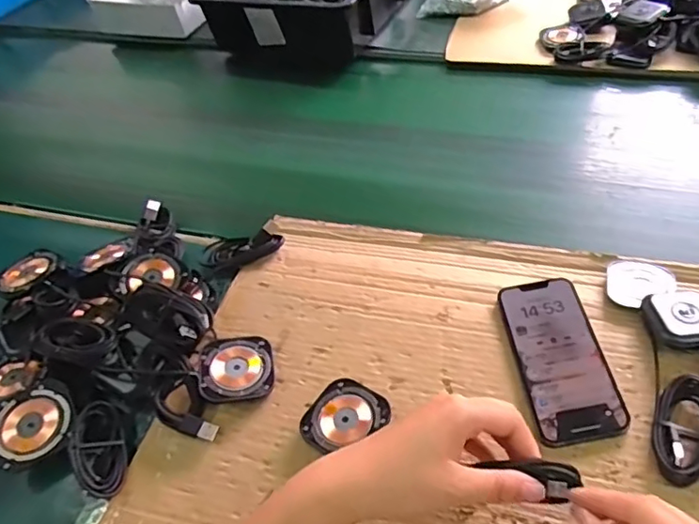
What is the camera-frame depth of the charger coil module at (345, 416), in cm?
44.1
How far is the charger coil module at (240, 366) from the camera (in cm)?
47.5
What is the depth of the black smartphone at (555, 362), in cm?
46.7
